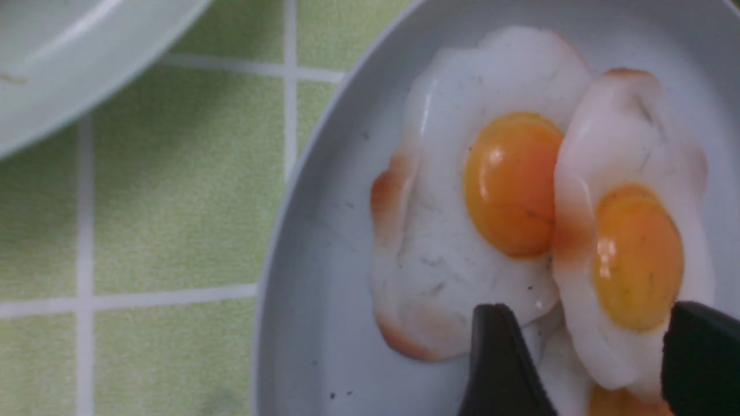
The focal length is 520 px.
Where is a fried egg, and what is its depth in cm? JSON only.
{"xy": [463, 210], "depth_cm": 13.8}
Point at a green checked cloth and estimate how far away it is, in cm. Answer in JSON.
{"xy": [140, 197], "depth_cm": 10.8}
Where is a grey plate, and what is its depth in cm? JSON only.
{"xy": [325, 357], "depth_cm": 12.1}
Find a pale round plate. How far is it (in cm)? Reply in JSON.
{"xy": [78, 44], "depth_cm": 9.7}
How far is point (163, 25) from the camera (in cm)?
9.9
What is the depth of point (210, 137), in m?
0.114
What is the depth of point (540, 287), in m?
0.148
